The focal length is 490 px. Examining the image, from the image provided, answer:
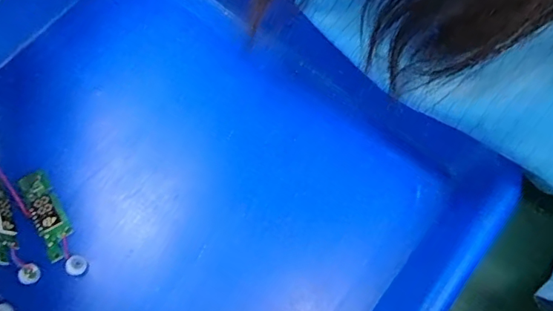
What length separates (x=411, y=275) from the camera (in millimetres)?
211

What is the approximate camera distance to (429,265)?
8.16 inches

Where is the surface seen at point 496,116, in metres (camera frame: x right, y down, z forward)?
(0.077, -0.014, 0.174)

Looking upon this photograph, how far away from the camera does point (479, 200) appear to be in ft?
0.69

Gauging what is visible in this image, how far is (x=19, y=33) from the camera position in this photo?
23.6 cm

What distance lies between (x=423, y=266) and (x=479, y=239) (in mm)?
25

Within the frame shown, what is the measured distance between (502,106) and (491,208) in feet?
0.18

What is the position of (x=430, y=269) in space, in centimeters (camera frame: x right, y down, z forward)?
(6.4, 4.8, 20.6)

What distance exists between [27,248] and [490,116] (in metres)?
0.19

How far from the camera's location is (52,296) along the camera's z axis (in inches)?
8.10

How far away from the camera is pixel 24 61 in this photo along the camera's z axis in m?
0.24

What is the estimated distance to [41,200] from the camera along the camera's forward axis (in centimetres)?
21.3

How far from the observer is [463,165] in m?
0.22

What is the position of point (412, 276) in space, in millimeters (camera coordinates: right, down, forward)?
(58, 52, 211)

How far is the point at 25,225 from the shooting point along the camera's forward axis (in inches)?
8.18
